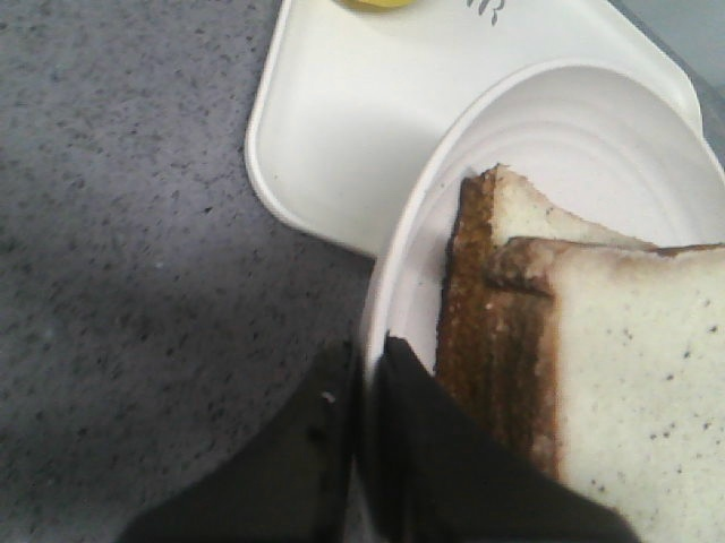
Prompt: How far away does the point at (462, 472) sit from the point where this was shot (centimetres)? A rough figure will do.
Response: Estimated at 7 centimetres.

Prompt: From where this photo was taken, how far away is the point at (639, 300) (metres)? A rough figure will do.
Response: The depth is 0.15 metres.

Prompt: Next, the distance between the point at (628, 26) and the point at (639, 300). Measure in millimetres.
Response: About 401 millimetres, straight-line.

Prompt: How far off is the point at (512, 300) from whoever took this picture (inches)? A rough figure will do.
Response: Somewhere near 6 inches.

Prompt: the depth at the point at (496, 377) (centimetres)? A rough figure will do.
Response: I'd say 15 centimetres.

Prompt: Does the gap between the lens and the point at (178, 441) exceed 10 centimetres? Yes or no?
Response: yes

